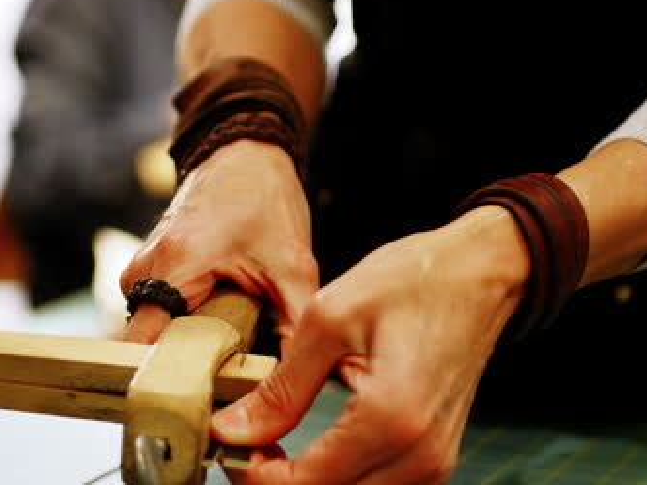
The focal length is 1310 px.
- width of the leather cuff bracelet at x=542, y=240 in scene: 0.068 meters
- the leather cuff bracelet at x=542, y=240 z-depth: 0.591 meters
